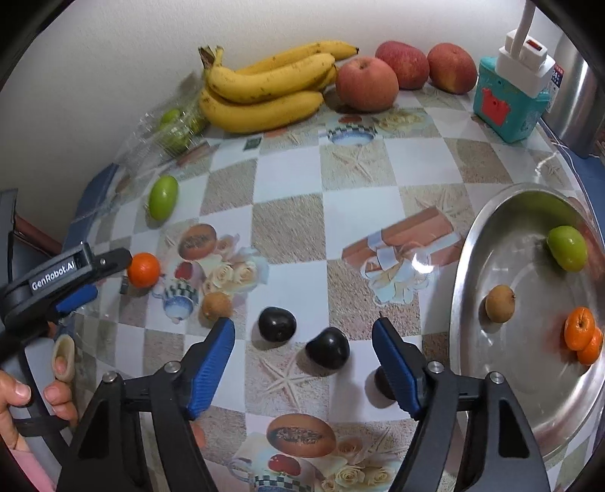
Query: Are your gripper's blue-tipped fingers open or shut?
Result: Your question is about my gripper, and its fingers are open.
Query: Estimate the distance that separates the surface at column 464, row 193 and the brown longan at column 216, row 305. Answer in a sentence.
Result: The distance is about 23.1 cm.
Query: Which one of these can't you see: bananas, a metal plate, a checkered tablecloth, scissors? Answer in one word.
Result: Scissors
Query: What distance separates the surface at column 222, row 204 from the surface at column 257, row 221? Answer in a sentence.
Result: My estimate is 5.2 cm.
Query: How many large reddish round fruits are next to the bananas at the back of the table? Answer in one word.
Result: Three
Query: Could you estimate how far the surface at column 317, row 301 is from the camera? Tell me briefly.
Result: 17.0 cm from the camera.
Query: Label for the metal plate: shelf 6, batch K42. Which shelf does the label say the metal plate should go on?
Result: The label says the metal plate should go on shelf 6.
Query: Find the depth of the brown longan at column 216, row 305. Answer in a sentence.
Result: The camera is 16.9 cm from the brown longan at column 216, row 305.
